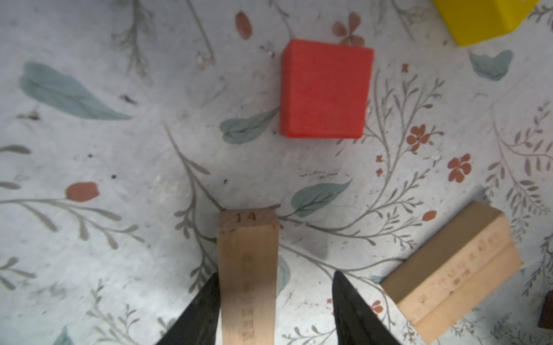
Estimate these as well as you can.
Query: Depth of the point at x=400, y=17 from the viewer?
Result: approx. 3.2 inches
Query: Depth of the point at x=164, y=98 from the viewer?
Result: approx. 2.8 inches
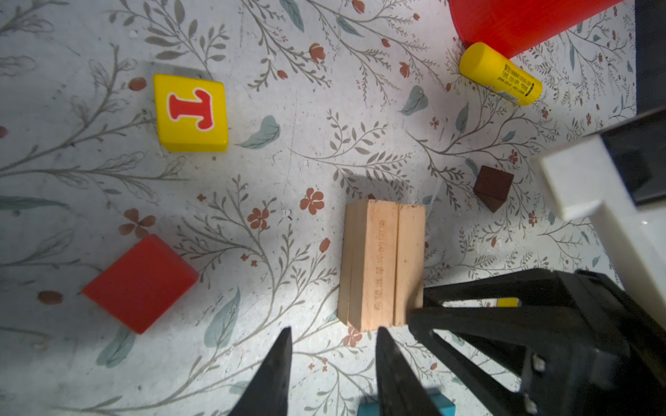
Query: Depth of the point at x=550, y=32 from the viewer?
Result: approx. 7.8 inches
Query: Depth of the point at x=270, y=268 from the viewer?
Result: approx. 5.7 inches
